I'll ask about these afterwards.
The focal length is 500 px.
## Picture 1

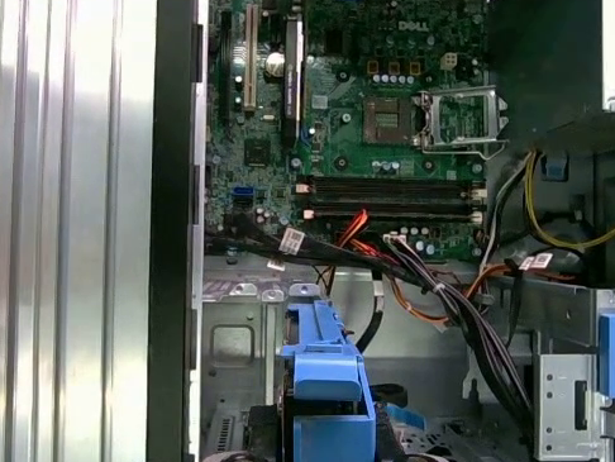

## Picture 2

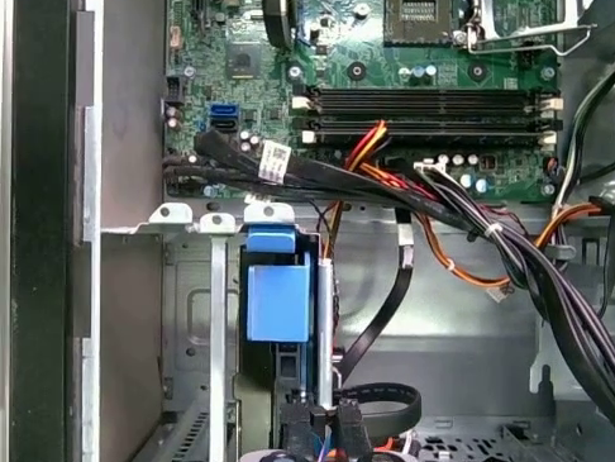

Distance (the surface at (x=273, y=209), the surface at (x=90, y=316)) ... 71 mm
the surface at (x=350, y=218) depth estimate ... 327 mm
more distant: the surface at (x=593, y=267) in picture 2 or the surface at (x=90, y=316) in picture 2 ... The surface at (x=593, y=267) in picture 2
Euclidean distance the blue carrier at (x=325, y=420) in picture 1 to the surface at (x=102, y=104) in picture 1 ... 381 mm
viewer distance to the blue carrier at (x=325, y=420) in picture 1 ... 125 mm
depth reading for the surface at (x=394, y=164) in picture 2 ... 283 mm
